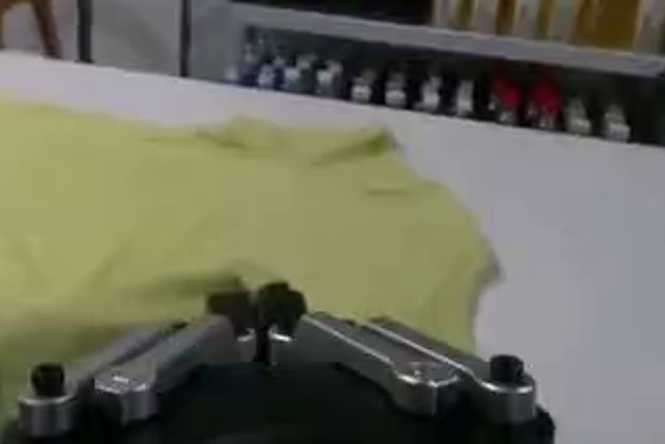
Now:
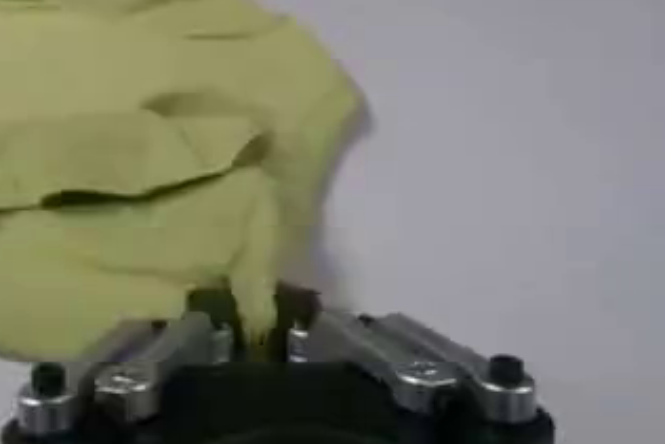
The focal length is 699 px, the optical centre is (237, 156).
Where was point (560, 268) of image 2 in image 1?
[652, 400]
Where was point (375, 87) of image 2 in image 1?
[511, 248]
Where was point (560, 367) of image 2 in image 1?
out of view
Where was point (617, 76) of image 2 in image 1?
out of view
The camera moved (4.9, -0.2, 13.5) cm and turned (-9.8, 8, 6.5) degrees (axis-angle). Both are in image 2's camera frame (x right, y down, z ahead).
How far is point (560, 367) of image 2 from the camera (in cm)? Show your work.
Match in image 1: out of view, so can't triangulate
Estimated depth ≈ 21.7 cm
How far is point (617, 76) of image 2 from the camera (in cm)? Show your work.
Match in image 1: out of view, so can't triangulate
Estimated depth ≈ 38.8 cm
